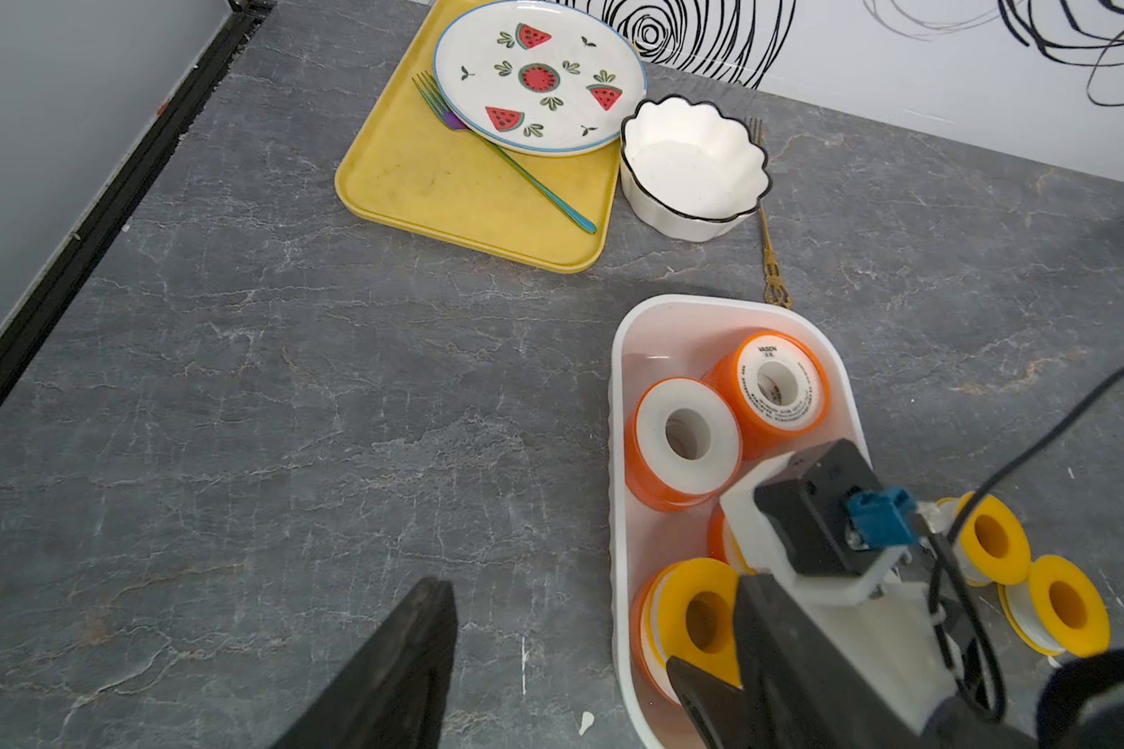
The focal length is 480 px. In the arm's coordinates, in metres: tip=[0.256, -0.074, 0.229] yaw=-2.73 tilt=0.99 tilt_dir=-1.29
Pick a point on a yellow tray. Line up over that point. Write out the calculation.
Yellow tray: pixel (421, 180)
Spot straight below the gripper: (515, 605)
Offset right in the image ≈ -0.104 m
Offset up in the image ≈ 0.297 m
Image right, in the arm's axes = (cos(yaw), sin(yaw)) = (cos(-2.73), sin(-2.73)) = (-0.916, -0.400)
Image up, in the arm's axes = (-sin(yaw), cos(yaw)) = (0.400, -0.916)
Move = offset right × image right + offset up × image up = -0.104 × (-0.916, -0.400) + 0.297 × (0.400, -0.916) = (0.214, -0.230) m
Target = tip + move = (0.256, -0.074) + (0.214, -0.230) = (0.470, -0.304) m
Length of the move = √(0.214² + (-0.230)²) = 0.314 m
Lined up already (within 0.02 m)? 0.314 ≥ 0.02, so no
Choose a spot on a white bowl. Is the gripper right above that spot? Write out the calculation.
White bowl: pixel (695, 180)
Spot straight below the gripper: (515, 605)
Offset right in the image ≈ 0.145 m
Offset up in the image ≈ 0.336 m
Image right, in the arm's axes = (cos(yaw), sin(yaw)) = (cos(-2.73), sin(-2.73)) = (-0.916, -0.400)
Image up, in the arm's axes = (-sin(yaw), cos(yaw)) = (0.400, -0.916)
Move = offset right × image right + offset up × image up = 0.145 × (-0.916, -0.400) + 0.336 × (0.400, -0.916) = (0.002, -0.366) m
Target = tip + move = (0.256, -0.074) + (0.002, -0.366) = (0.258, -0.440) m
Length of the move = √(0.002² + (-0.366)²) = 0.366 m
Lined up (within 0.02 m)? 0.366 ≥ 0.02, so no
